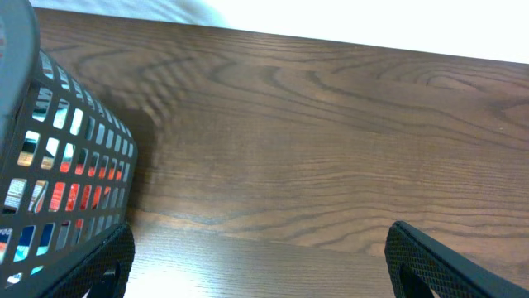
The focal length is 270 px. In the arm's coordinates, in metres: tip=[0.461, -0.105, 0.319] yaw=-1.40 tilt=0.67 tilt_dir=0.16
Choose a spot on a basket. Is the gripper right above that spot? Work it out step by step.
Basket: at (69, 149)
Going straight down, the gripper lands at: (260, 221)
Error right in the image ≈ -0.176 m
Error up in the image ≈ 0.067 m
Image right, in the arm's axes = (cos(yaw), sin(yaw)) = (cos(-1.40), sin(-1.40)) = (0.170, -0.985)
Image up, in the arm's axes = (-sin(yaw), cos(yaw)) = (0.985, 0.170)
Move = error right × image right + error up × image up = -0.176 × (0.170, -0.985) + 0.067 × (0.985, 0.170) = (0.036, 0.185) m
Goal = tip + move = (0.461, -0.105) + (0.036, 0.185) = (0.497, 0.080) m
Length of the move = √(0.036² + 0.185²) = 0.188 m
Lined up (within 0.02 m)? 0.188 ≥ 0.02, so no
